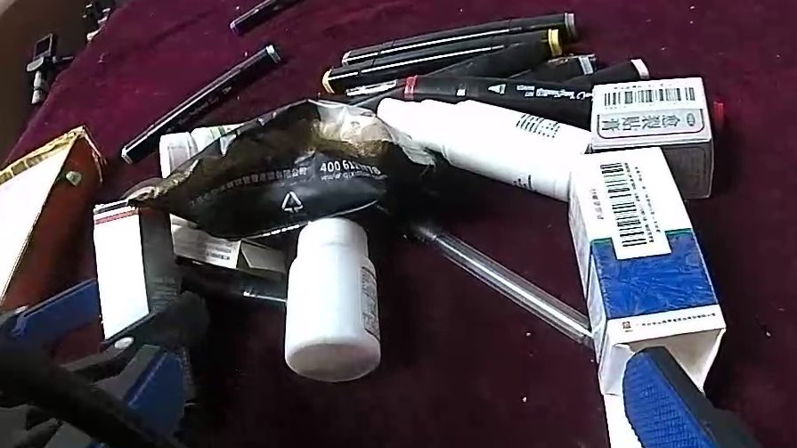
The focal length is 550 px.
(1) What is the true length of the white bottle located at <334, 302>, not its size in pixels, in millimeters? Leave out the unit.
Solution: 65
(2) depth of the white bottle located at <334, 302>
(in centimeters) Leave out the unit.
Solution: 19.4
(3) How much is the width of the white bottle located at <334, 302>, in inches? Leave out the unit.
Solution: 1.4
